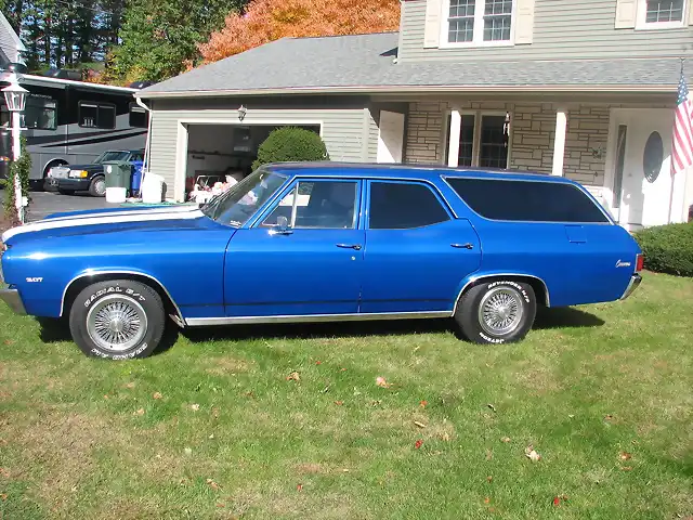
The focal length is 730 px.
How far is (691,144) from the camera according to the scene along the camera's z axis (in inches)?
467

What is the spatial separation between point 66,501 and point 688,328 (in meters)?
6.18

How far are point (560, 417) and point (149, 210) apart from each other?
3908 mm

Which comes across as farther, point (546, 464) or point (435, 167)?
point (435, 167)

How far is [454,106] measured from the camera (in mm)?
14398

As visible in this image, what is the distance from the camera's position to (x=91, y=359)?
565 centimetres

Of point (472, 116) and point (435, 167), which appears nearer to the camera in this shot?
point (435, 167)

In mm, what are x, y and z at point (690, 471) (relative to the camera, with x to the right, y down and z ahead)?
(1981, 1220, 4230)

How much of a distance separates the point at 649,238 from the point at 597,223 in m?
4.96

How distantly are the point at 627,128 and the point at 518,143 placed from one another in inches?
85.4

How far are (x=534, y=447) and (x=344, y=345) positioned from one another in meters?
2.27

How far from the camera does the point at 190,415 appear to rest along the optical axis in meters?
4.73

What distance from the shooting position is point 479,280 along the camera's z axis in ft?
21.1

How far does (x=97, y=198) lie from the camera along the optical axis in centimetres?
2069

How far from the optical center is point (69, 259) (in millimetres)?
5473

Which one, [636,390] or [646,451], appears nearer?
[646,451]

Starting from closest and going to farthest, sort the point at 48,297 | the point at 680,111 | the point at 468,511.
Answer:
the point at 468,511 → the point at 48,297 → the point at 680,111

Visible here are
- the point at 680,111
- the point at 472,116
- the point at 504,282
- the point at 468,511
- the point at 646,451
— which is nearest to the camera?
the point at 468,511

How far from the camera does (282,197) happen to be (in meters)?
6.01

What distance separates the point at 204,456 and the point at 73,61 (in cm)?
5627

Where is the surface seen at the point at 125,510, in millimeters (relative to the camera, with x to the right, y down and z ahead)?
(-1085, 1228, 3596)

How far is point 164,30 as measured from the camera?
3822 centimetres

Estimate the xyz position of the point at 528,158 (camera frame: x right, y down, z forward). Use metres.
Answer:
(3.74, -2.07, 15.03)
